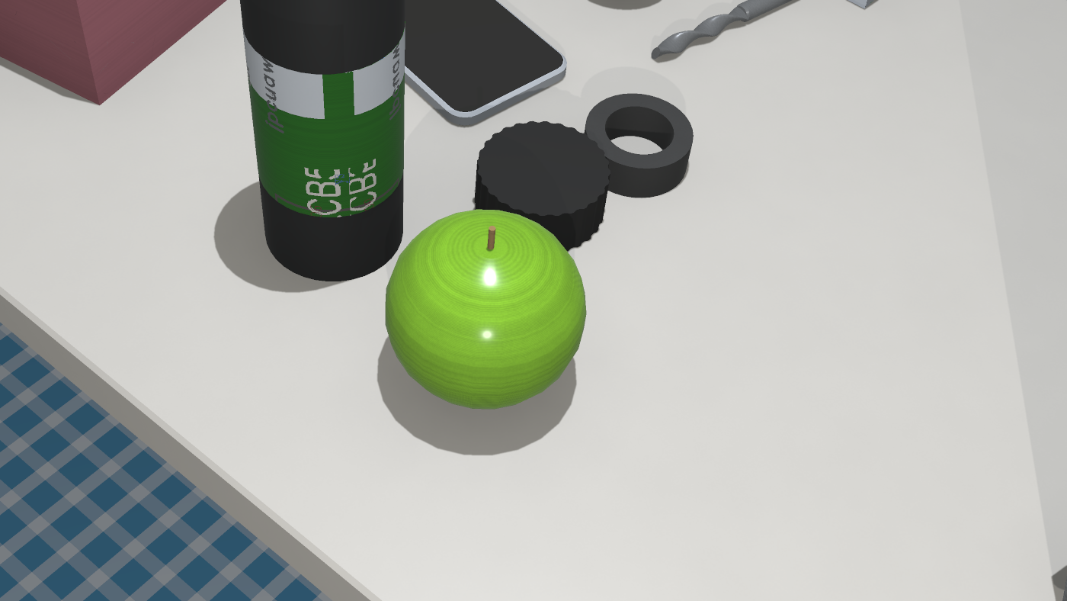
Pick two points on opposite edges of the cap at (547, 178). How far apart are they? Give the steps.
Physical size ≈ 6.0 cm
Opposite edges: (482, 149), (605, 205)
Size in the image = √((605 - 482)² + (205 - 149)²) = 135 px
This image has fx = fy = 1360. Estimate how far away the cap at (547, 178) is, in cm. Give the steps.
Depth = focal length × physical size / size in the image = 1360 × 6.0 / 135 = 60.4 cm
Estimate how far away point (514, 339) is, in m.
0.492
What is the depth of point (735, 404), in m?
0.552
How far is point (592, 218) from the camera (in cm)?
59.3
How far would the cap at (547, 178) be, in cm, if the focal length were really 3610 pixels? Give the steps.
Depth = focal length × physical size / size in the image = 3610 × 6.0 / 135 = 160.4 cm
